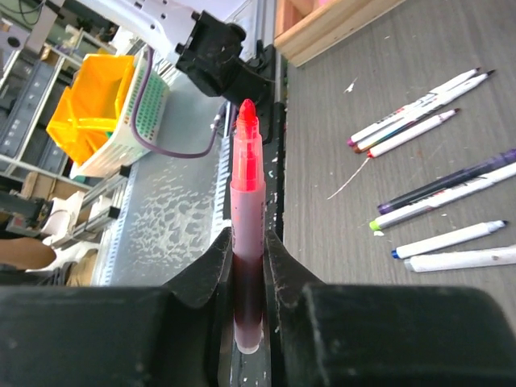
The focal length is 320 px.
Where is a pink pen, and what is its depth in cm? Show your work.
Location: (247, 181)
Edges: (232, 226), (264, 226)
Apparent span = 264 - 232 = 32 px
Physical span ~ 1.0 cm
Distance from the camera = focal length * physical span / apparent span = 320 * 1.0 / 32 = 10.0 cm
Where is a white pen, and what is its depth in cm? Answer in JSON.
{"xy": [479, 230], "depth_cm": 23.3}
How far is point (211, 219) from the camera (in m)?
0.489
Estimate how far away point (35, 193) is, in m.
3.215
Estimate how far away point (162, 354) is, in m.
0.037
